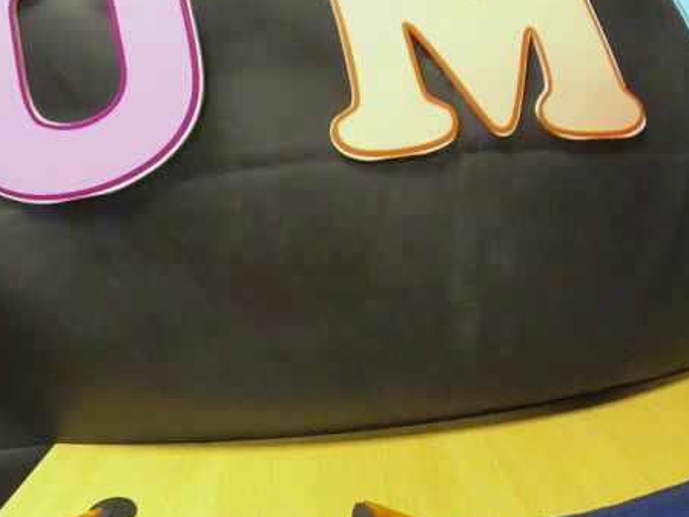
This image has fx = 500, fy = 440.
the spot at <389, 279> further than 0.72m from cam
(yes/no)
No.

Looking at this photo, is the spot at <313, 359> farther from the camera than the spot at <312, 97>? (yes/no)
Yes.

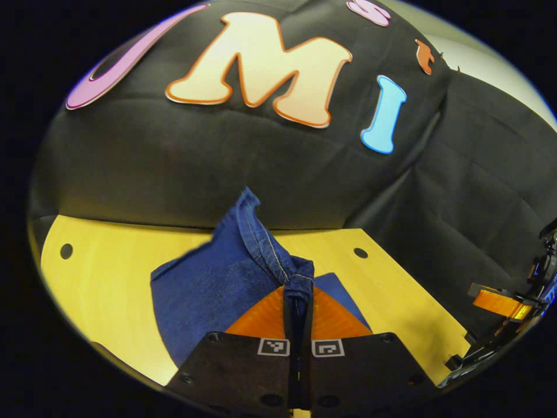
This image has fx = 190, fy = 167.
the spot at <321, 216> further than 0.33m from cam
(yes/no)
Yes.

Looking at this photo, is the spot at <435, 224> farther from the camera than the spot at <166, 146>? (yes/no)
Yes.

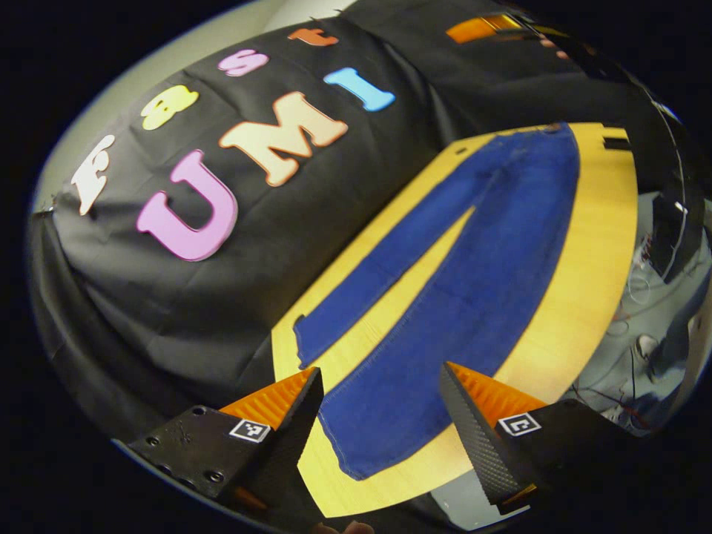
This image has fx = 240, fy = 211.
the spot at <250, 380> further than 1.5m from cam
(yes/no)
No.

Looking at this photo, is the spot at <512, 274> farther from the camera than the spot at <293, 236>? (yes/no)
No.

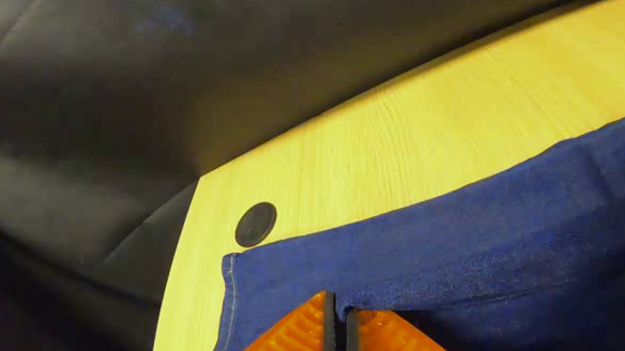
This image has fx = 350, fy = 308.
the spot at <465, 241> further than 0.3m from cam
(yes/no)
No.

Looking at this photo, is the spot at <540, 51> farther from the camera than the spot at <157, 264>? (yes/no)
No.

